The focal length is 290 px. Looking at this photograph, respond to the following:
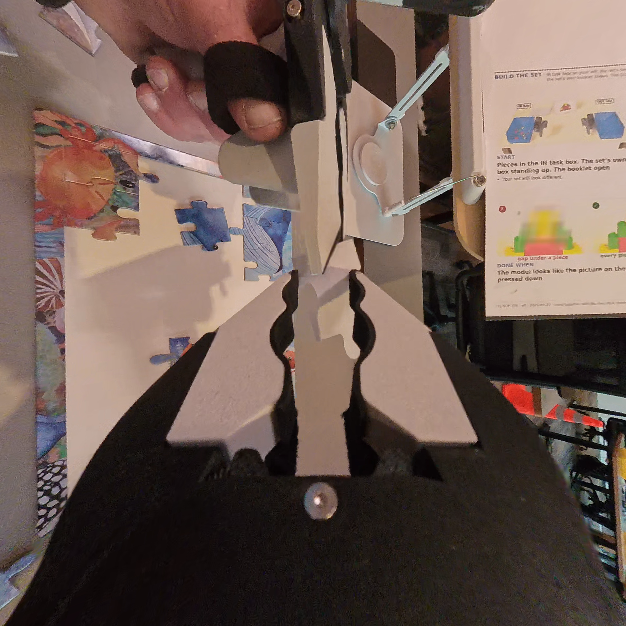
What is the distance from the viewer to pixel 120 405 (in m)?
0.241

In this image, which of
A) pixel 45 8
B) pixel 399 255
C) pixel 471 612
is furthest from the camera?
pixel 399 255

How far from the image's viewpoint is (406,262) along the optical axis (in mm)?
486

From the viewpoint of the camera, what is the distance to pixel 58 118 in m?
0.214

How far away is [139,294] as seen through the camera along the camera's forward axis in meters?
0.248

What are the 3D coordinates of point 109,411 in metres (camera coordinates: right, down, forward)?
(-0.159, 0.076, 0.237)

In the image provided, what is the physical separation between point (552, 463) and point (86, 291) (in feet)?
0.928

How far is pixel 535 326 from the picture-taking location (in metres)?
1.104

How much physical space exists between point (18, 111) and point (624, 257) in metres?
0.505

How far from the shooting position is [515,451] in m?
0.061

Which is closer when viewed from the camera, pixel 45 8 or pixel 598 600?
pixel 598 600

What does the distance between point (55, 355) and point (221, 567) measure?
0.244 meters

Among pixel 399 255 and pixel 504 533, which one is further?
pixel 399 255

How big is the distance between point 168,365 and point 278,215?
194 mm

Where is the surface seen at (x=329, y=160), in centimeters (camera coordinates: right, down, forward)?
(0.8, -7.0, 12.7)

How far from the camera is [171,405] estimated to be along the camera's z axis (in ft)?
0.236

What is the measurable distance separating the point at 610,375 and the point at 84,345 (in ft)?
4.360

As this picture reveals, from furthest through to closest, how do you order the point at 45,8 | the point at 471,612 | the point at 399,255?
the point at 399,255 > the point at 45,8 > the point at 471,612

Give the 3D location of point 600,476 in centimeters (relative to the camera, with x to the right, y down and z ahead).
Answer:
(409.9, 229.6, 402.5)

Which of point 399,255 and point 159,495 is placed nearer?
point 159,495

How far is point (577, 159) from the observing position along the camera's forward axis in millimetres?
258

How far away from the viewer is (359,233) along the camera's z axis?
410 mm

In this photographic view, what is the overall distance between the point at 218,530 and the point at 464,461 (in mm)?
48
